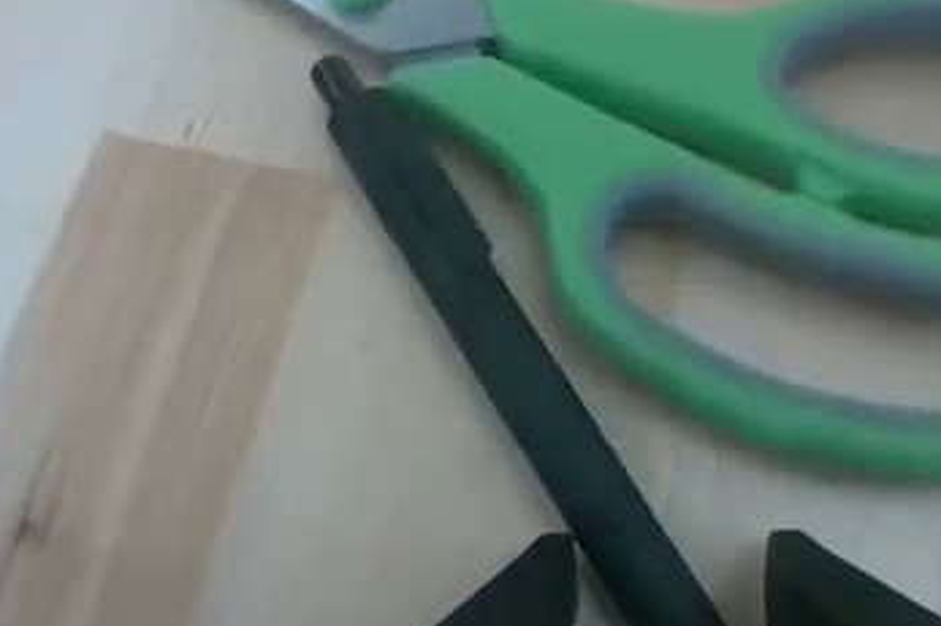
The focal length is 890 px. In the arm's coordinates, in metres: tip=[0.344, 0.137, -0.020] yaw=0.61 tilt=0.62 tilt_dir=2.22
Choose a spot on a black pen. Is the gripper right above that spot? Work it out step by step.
Black pen: pixel (532, 391)
Where the gripper would land: (669, 571)
Gap right in the image ≈ -0.017 m
Gap up in the image ≈ 0.021 m
Image right, in the arm's axes = (cos(yaw), sin(yaw)) = (cos(0.61), sin(0.61)) = (0.820, 0.573)
Image up, in the arm's axes = (-sin(yaw), cos(yaw)) = (-0.573, 0.820)
Move = gap right × image right + gap up × image up = -0.017 × (0.820, 0.573) + 0.021 × (-0.573, 0.820) = (-0.026, 0.007) m
Goal = tip + move = (0.344, 0.137) + (-0.026, 0.007) = (0.318, 0.144) m
Distance to move = √((-0.026)² + 0.007²) = 0.027 m
Lined up (within 0.02 m)? 0.027 ≥ 0.02, so no
